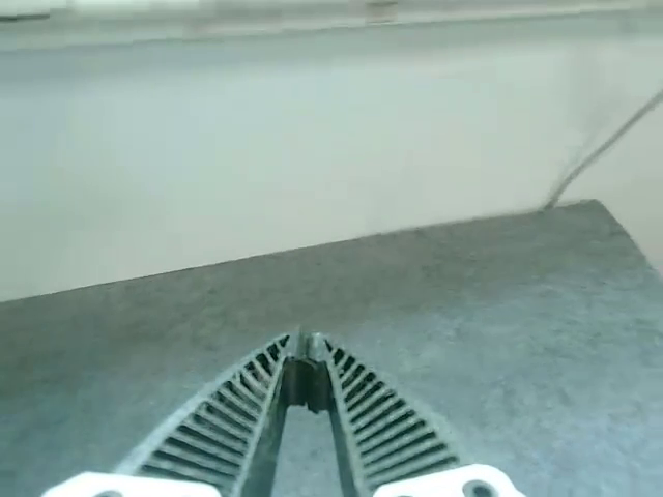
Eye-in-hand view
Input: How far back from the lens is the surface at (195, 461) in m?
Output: About 0.084 metres.
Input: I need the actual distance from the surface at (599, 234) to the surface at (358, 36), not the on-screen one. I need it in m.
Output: About 0.324 metres.
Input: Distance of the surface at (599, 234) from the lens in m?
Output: About 0.479 metres.
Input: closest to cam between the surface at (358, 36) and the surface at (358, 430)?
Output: The surface at (358, 430).
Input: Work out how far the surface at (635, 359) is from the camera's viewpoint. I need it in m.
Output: About 0.390 metres.
